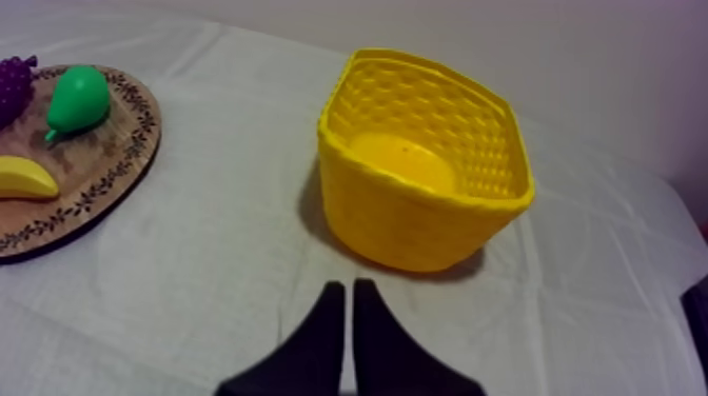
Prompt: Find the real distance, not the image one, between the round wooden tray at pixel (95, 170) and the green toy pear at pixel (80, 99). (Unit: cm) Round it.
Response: 8

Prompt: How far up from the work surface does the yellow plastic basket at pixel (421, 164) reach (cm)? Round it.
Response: 10

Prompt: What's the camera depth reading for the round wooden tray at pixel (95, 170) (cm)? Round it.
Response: 32

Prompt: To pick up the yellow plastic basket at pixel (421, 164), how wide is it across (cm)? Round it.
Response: 16

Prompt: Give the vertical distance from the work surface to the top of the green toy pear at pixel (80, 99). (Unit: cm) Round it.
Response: 5

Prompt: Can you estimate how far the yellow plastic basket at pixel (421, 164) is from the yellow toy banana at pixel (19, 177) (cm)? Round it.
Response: 42

